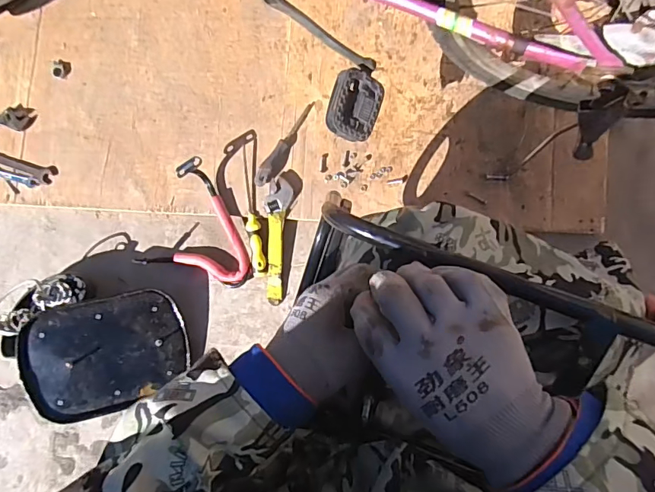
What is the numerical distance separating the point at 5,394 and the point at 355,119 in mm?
865

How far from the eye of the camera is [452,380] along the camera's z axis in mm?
271

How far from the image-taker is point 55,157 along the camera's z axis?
0.901m

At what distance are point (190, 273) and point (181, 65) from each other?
420mm

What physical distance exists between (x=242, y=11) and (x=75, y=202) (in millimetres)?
511

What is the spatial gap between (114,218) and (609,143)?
94.9cm

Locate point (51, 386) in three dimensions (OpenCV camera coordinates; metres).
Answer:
(-0.488, 0.248, 0.781)

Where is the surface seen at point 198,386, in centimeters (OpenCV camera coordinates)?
(-9.6, 10.4, 32.9)

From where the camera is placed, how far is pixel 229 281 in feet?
2.760

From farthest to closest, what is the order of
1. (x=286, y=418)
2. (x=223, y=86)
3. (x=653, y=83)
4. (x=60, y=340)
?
(x=223, y=86), (x=60, y=340), (x=653, y=83), (x=286, y=418)

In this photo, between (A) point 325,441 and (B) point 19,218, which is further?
(B) point 19,218

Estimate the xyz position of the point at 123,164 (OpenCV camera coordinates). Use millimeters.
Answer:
(-410, -164, 888)

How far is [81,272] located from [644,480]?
91.2 centimetres

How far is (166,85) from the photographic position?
889 mm

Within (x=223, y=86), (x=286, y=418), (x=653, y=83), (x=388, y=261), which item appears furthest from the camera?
(x=223, y=86)

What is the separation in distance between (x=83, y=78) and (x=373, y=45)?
1.958ft

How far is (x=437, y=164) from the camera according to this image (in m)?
0.825

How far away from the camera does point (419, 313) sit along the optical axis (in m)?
0.284

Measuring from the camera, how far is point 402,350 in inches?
11.26

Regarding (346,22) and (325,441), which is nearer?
(325,441)

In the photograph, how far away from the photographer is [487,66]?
682 millimetres

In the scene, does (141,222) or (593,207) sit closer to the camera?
(593,207)

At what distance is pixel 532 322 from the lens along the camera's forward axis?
375 mm
